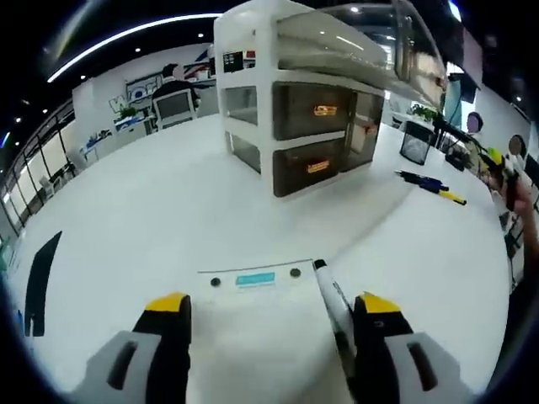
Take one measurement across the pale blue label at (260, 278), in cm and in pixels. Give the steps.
Real size: about 3.2 cm
Opposite edges: (235, 281), (275, 277)
Size in pixels = sqrt((275 - 235)^2 + (281 - 277)^2) = 40 px
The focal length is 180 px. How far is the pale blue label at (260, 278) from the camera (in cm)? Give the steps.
Depth = focal length * real size / size in pixels = 180 * 3.2 / 40 = 14.4 cm
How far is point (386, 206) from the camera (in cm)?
20.6
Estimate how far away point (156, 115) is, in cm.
153.4
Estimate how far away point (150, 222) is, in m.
0.191
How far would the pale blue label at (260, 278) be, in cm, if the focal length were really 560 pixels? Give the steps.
Depth = focal length * real size / size in pixels = 560 * 3.2 / 40 = 44.8 cm
